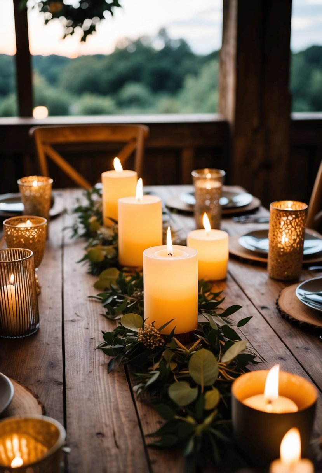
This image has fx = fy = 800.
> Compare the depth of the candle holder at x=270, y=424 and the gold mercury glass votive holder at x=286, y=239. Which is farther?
the gold mercury glass votive holder
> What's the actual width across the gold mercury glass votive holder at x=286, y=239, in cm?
6.3 cm
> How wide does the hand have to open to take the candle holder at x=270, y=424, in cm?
10.9 cm
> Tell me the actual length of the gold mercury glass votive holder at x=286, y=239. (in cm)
14.1 cm
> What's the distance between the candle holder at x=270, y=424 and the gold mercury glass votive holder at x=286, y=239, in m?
0.574 m
